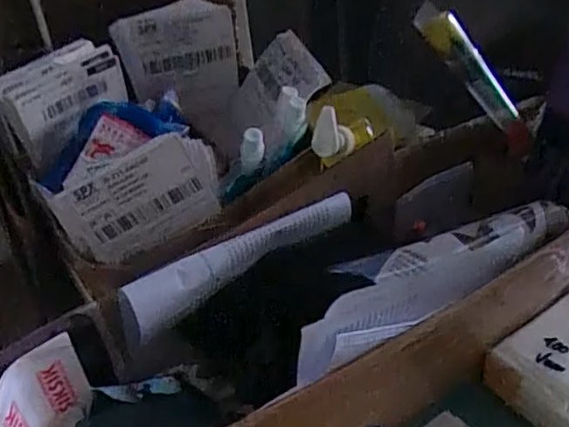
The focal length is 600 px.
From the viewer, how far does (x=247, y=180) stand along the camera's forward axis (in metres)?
0.521

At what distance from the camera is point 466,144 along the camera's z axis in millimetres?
645

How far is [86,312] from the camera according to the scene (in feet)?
1.443

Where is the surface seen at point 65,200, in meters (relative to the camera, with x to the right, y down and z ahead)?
(-0.168, -0.010, 0.460)

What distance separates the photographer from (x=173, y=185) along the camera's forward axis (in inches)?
18.43

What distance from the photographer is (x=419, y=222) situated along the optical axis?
640 millimetres

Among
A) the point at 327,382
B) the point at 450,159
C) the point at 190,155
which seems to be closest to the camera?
the point at 327,382

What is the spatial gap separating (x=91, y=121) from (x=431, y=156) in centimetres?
34.3

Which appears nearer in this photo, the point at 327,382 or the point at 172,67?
the point at 327,382

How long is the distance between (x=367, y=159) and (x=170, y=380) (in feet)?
0.871

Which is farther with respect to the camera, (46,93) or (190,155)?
(46,93)

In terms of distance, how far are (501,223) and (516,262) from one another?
37 millimetres

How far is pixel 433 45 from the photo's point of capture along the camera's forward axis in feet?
2.176

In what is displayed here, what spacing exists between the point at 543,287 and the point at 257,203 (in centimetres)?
25.9

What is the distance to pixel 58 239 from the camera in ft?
1.655

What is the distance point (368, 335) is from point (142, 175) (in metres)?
0.207

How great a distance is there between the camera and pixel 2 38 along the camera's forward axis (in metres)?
0.600

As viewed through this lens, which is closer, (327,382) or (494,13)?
(327,382)

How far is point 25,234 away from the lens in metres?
0.534

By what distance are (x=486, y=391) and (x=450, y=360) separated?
54 millimetres

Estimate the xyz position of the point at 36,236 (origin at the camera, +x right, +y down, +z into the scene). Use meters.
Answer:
(-0.217, 0.020, 0.525)

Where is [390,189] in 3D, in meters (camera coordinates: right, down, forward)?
(0.107, -0.024, 0.609)

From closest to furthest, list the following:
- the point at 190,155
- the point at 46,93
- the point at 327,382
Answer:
the point at 327,382 → the point at 190,155 → the point at 46,93
